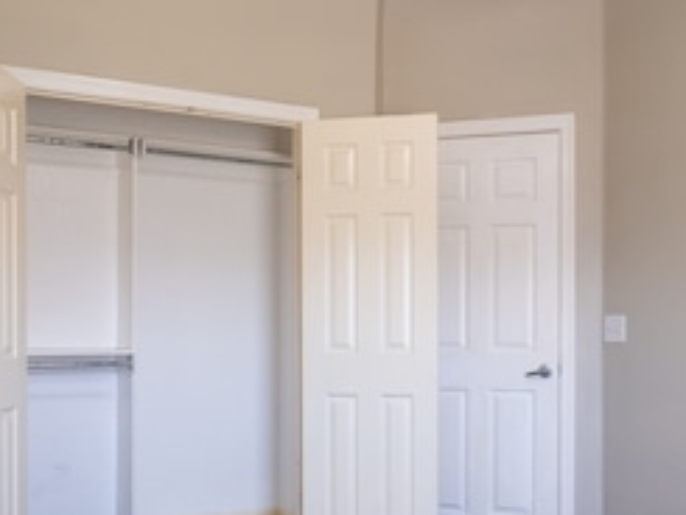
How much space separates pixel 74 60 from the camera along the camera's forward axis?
143 inches

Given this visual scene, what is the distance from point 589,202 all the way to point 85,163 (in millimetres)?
2468

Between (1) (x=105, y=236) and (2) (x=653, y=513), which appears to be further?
(1) (x=105, y=236)

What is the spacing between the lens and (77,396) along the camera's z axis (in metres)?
4.23

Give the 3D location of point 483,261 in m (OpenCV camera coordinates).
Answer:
(0.70, 0.03, 4.20)

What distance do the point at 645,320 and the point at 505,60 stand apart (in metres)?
1.46

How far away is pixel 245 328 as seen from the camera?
464 centimetres

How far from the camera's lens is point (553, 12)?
13.7 ft

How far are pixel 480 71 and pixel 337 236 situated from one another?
114cm

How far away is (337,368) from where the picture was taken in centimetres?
382

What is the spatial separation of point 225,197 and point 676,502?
8.97 ft

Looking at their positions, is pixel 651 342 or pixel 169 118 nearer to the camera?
pixel 651 342

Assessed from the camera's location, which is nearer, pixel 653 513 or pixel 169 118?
pixel 653 513

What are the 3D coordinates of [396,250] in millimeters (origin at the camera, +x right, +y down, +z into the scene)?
(247, -20, 3832)

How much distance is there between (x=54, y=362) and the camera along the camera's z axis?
4.06 metres

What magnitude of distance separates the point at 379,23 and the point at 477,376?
1.84 meters

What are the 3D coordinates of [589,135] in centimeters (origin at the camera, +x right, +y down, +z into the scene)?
(118, -57, 405)

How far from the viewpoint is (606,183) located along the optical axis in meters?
3.99

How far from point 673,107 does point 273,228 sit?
2.15m

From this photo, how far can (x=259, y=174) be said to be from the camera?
4.73m

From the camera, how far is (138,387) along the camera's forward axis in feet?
14.4
